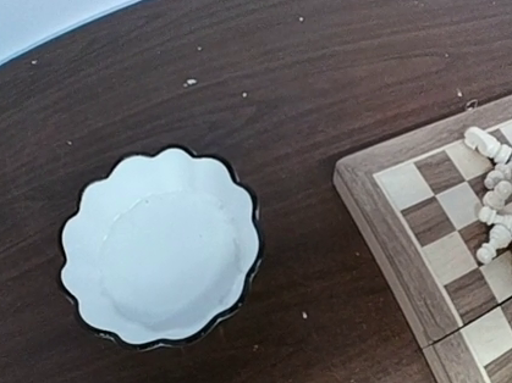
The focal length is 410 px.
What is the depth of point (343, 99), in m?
0.34
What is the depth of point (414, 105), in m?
0.33
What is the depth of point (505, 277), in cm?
24.2
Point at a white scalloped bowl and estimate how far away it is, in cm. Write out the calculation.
Location: (160, 245)
Endpoints: (77, 312), (243, 186)
Apparent size = √((243 - 77)² + (312 - 186)²) = 208 px
Real size ≈ 13.5 cm
Depth = focal length · real size / apparent size = 410 · 13.5 / 208 = 26.6 cm
